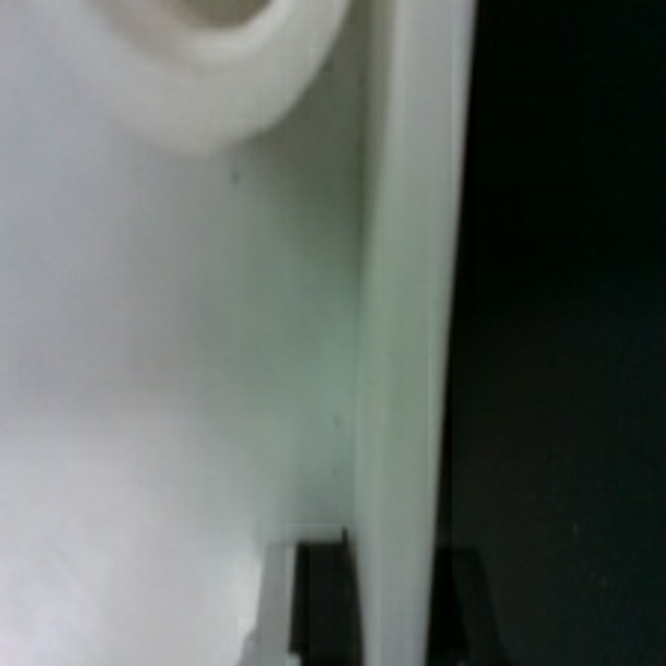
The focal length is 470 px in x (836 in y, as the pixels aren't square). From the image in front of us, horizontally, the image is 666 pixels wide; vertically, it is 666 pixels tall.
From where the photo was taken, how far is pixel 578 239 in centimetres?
9.5

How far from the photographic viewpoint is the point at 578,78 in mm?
89

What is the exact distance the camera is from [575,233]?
0.095 m

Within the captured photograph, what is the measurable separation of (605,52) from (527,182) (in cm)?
1.9

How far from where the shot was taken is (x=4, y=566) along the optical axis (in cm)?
8.2

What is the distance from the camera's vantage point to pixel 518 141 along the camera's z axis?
0.090m

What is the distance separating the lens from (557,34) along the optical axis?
88 mm

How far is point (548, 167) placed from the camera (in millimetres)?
92

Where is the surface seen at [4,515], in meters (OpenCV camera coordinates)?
(-0.057, 0.018, 0.081)

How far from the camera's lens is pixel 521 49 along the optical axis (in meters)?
0.087

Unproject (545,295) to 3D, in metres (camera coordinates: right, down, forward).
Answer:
(0.043, -0.004, 0.097)

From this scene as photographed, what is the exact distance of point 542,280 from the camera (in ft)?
0.316

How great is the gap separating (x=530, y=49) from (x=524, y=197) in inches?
0.61

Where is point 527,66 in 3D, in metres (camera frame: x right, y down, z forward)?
(0.035, -0.027, 0.088)
